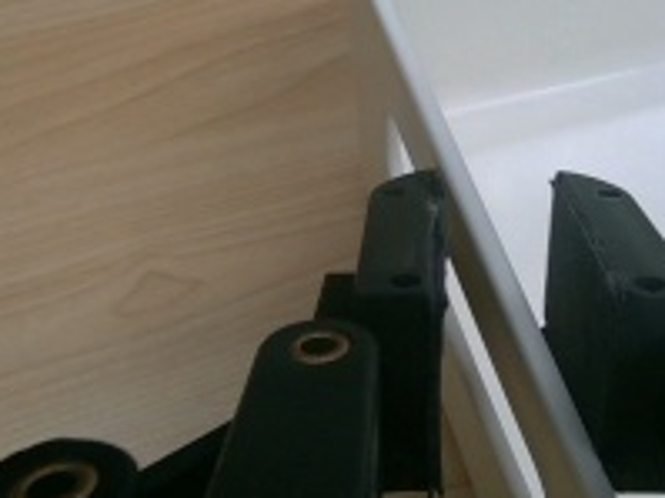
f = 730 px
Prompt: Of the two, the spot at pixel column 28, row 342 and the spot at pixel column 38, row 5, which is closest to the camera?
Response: The spot at pixel column 28, row 342.

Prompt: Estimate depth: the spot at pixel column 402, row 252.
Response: 0.085 metres.

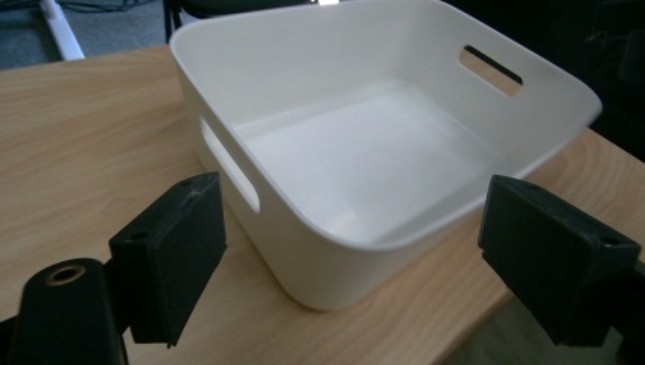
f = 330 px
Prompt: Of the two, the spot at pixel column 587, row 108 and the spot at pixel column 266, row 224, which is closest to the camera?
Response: The spot at pixel column 266, row 224.

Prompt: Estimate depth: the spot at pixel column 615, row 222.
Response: 0.306 metres.

